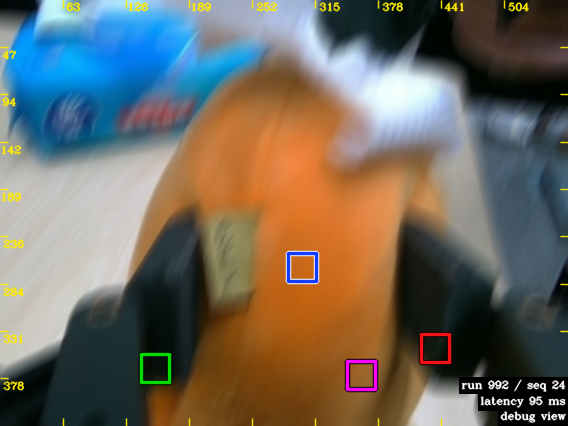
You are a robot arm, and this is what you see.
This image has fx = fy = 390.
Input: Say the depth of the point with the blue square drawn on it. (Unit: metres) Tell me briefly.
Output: It's 0.083 m away.
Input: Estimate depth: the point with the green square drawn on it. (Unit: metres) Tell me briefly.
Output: Roughly 0.072 m from the viewpoint.
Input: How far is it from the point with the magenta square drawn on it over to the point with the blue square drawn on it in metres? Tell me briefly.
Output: Roughly 0.026 m.
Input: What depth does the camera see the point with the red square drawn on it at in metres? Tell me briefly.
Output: 0.075 m.
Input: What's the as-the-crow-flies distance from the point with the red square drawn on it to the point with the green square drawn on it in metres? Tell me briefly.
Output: Estimated: 0.054 m.
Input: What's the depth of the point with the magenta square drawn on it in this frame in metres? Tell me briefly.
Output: I'd estimate 0.083 m.
